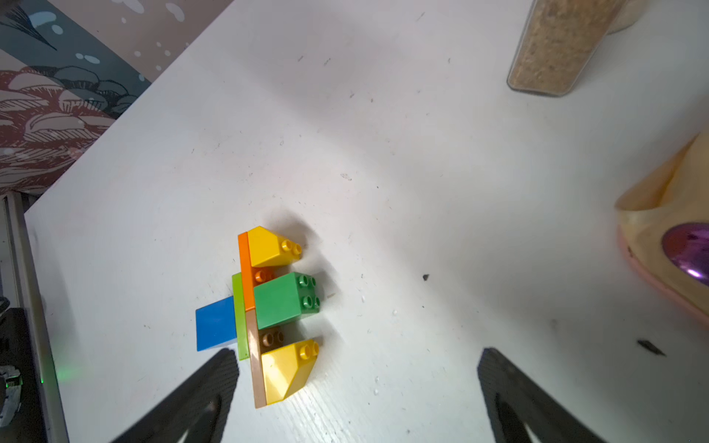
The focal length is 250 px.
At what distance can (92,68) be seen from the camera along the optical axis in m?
0.383

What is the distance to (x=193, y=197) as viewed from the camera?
0.963ft

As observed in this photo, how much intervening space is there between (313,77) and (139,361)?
339mm

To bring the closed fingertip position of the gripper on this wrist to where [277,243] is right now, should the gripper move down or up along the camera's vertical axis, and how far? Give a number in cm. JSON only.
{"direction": "up", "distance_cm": 3.1}

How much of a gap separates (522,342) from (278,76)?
354 mm

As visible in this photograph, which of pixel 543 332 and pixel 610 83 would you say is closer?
pixel 543 332

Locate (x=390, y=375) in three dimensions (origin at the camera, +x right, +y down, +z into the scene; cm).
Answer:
(2.6, 11.0, 18.7)

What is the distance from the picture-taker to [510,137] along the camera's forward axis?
213 mm

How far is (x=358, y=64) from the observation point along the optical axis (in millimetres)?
283

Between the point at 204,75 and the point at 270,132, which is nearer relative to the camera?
the point at 270,132

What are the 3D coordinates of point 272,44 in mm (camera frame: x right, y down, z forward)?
(-111, -218, 334)

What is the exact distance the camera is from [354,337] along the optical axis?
0.202 meters

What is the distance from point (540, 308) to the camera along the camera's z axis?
0.174m

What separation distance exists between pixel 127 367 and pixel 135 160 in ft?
0.810

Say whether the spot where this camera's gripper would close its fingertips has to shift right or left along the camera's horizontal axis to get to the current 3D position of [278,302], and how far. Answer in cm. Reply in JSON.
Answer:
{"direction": "left", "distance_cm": 6.0}

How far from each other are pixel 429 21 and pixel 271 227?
27.0cm

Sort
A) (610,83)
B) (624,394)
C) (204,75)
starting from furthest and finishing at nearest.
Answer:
(204,75)
(610,83)
(624,394)

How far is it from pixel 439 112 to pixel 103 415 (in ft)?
1.403

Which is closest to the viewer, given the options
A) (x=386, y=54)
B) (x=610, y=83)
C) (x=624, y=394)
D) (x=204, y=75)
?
(x=624, y=394)

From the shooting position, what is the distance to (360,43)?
0.291 metres

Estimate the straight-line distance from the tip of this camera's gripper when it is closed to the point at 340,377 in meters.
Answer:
0.122

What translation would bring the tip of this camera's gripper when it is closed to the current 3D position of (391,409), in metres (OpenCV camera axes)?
(0.026, 0.079, 0.086)

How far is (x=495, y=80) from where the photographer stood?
0.232 metres

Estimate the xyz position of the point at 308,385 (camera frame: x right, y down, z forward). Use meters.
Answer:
(-0.038, 0.126, 0.201)

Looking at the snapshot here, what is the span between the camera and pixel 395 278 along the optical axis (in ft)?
0.676

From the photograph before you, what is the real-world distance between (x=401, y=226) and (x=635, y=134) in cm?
18.7
